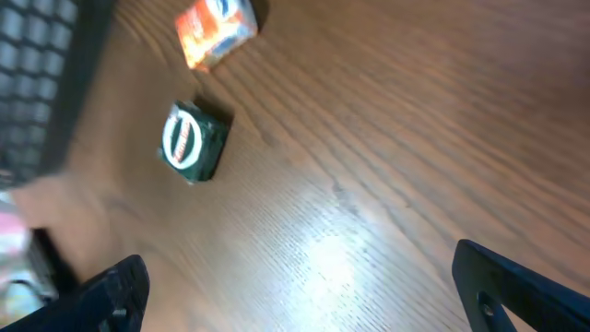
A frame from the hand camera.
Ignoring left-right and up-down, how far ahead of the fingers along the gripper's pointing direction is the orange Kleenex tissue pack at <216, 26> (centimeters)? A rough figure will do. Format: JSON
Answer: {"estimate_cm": 21}
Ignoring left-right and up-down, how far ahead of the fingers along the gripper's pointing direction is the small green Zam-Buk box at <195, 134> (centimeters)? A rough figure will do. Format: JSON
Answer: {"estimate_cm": 19}
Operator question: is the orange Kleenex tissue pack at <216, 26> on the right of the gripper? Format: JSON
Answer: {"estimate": false}
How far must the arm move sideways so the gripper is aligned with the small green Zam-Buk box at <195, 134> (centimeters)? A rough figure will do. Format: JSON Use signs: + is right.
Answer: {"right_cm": -9}
